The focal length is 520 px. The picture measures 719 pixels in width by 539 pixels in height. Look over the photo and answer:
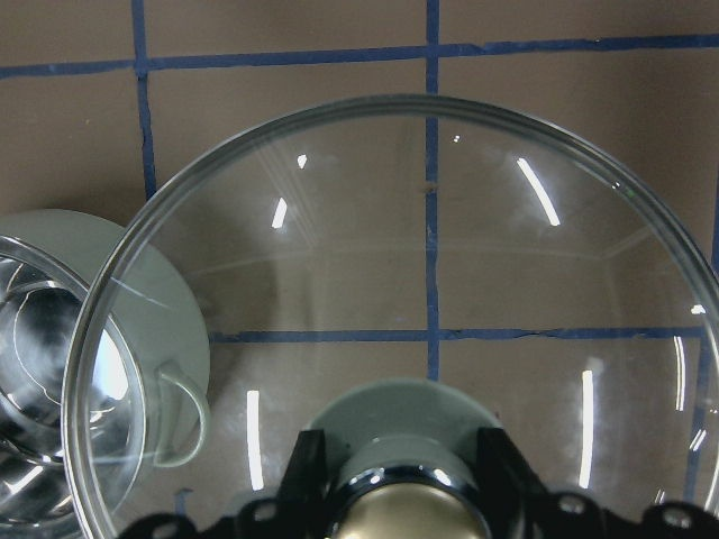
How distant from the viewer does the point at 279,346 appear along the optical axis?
471 millimetres

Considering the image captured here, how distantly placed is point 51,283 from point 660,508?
17.97 inches

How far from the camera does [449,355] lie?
0.463 m

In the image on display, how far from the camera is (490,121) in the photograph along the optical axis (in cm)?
19.3

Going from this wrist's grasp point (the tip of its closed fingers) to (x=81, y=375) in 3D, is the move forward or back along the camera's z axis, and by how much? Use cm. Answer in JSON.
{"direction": "forward", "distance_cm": 3.1}

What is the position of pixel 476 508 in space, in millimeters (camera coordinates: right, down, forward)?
(27, 56, 123)

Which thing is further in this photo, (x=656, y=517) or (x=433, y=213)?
(x=433, y=213)

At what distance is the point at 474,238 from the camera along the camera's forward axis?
17.51 inches

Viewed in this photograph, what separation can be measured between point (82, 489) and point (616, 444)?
1.429 feet

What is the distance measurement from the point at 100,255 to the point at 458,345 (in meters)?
0.296

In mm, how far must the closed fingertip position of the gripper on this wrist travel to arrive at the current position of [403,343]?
305

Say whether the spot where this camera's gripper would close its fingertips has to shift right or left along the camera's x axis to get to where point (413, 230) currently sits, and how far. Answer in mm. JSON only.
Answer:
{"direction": "right", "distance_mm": 33}

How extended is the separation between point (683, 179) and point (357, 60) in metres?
0.283

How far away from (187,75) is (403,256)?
23.7 cm

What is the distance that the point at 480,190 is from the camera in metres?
0.432

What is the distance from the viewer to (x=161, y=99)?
0.441 meters

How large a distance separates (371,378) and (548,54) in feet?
1.016

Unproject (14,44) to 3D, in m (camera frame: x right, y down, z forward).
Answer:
(-0.296, -0.192, 0.441)

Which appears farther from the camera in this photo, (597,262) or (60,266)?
(597,262)

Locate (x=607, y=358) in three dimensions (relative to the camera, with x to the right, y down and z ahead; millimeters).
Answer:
(213, 78, 454)

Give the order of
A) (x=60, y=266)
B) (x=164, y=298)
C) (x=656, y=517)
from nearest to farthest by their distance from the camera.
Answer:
1. (x=656, y=517)
2. (x=60, y=266)
3. (x=164, y=298)

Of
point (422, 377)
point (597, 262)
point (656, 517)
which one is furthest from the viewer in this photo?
point (422, 377)

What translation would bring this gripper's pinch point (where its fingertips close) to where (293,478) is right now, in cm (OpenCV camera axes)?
(-2.8, -0.7, -3.4)

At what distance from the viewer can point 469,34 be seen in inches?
16.44

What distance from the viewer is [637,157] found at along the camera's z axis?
16.74 inches

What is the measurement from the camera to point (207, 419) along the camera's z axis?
40.0cm

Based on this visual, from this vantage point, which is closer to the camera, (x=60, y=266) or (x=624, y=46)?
(x=60, y=266)
